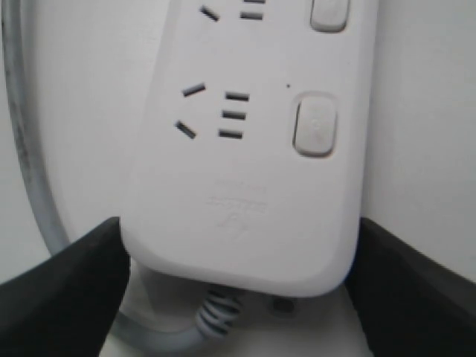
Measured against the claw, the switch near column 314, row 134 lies right.
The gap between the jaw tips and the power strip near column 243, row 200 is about 28 millimeters.
